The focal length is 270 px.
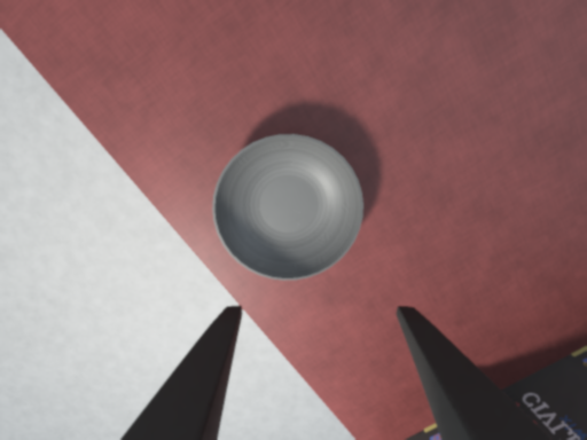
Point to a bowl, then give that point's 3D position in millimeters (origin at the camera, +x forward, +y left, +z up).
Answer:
[288,206], at (378, 7, 18)

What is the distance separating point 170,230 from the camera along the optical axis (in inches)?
52.17

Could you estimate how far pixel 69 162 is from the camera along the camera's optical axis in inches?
47.74

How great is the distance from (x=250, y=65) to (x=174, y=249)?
120.4 centimetres

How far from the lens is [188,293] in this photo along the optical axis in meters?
1.427

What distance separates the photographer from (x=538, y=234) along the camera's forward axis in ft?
1.356

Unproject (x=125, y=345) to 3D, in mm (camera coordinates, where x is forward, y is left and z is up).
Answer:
(1498, 927, -693)

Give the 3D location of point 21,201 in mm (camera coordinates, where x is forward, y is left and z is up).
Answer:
(1251, 1255, 87)

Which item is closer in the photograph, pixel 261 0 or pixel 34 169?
pixel 261 0

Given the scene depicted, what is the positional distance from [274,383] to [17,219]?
157.4 cm

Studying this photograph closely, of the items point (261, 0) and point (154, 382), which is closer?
point (261, 0)

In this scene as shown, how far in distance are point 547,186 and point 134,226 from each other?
4.793 feet

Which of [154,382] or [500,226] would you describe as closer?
[500,226]

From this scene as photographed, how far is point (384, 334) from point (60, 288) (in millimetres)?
1639

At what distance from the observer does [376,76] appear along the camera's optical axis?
1.115 ft

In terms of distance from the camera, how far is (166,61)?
1.064 ft

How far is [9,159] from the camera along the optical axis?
119.8 centimetres

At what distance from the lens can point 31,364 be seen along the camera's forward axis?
1.504 metres
